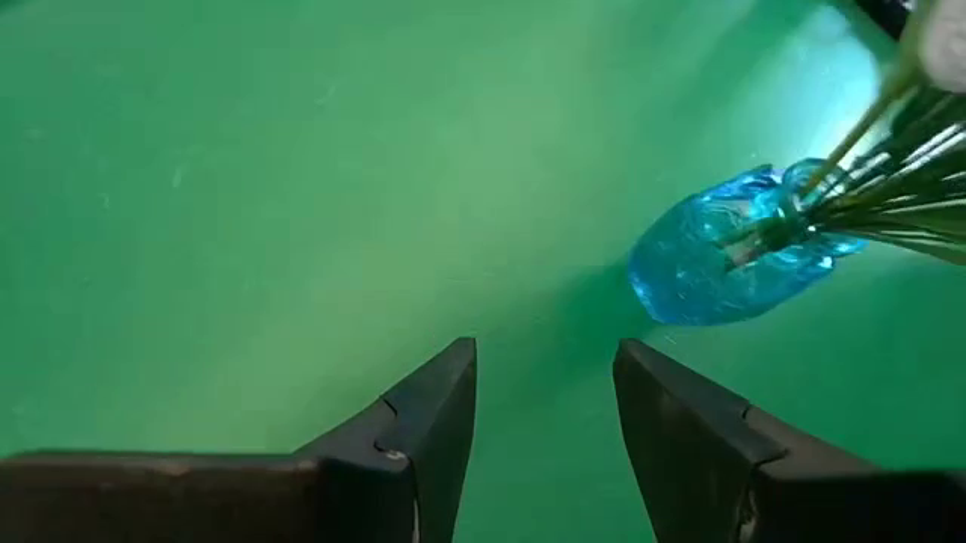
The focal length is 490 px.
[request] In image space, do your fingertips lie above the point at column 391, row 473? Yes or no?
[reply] yes
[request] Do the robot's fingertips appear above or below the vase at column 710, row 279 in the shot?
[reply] below
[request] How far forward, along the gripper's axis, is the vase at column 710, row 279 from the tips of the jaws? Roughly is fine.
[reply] 5 inches
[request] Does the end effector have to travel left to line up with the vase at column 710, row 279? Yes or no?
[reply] no
